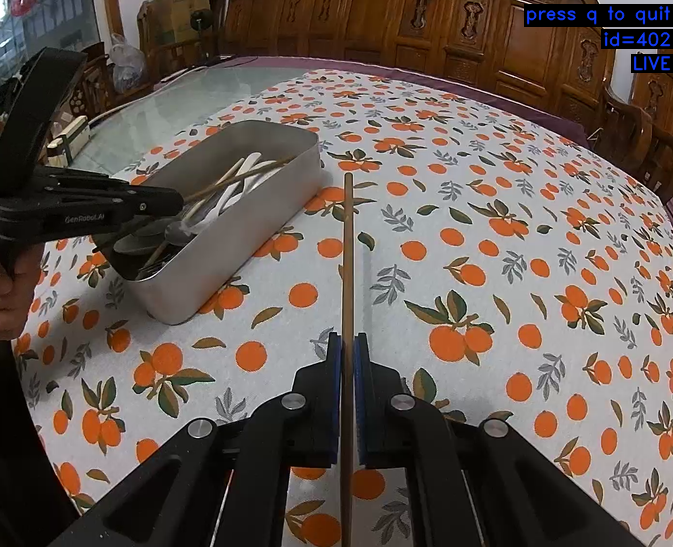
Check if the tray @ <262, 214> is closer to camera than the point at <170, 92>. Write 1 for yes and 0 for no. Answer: 1
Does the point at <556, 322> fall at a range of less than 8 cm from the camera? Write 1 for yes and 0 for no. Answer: 0
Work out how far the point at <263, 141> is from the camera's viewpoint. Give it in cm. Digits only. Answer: 30.1
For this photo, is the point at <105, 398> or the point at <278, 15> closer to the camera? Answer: point at <105, 398>
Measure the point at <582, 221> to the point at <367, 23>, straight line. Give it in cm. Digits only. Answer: 129.1
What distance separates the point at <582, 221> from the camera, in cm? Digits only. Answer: 25.9
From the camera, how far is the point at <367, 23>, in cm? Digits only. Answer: 98.3
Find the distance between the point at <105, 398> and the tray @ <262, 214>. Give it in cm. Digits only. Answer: 19.1
